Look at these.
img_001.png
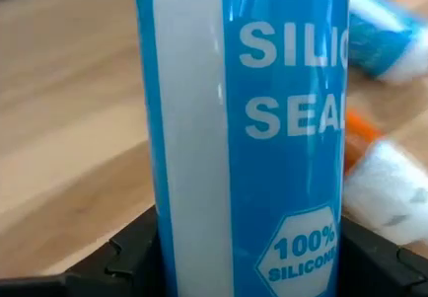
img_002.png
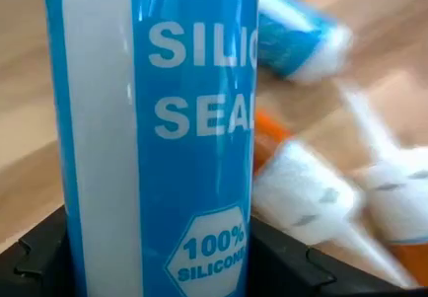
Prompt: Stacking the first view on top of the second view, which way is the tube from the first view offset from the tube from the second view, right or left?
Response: right

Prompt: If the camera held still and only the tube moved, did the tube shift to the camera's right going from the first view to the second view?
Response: no

